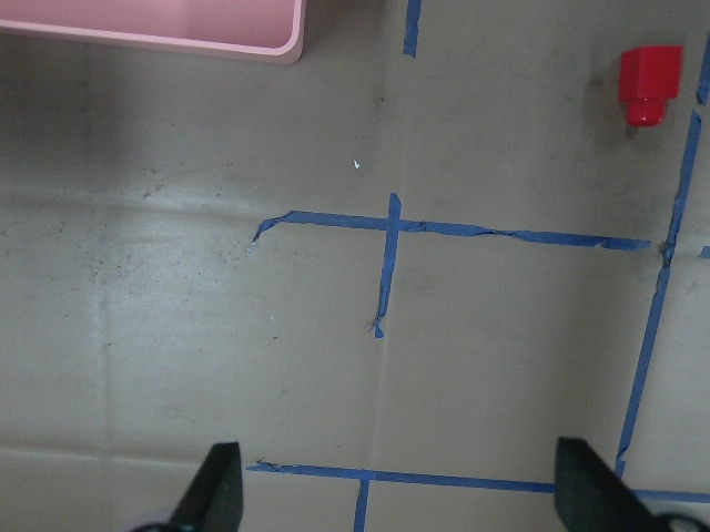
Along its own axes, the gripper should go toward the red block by 0.205 m right and 0.176 m up.
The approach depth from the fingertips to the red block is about 0.236 m.
